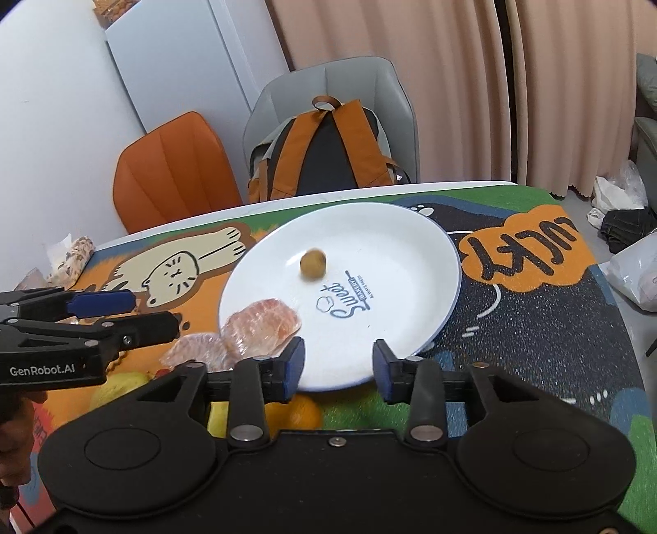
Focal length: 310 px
### How far would I have to move to get from the spot at pixel (175, 173) to the spot at pixel (567, 220) in a straight line, in inches?
about 45.2 inches

### Is the spot at pixel (316, 36) less than 18 inches from the camera? (yes/no)
no

### quick q: the spot at pixel (290, 209) farther from cam than the spot at pixel (567, 220)? (yes/no)
yes

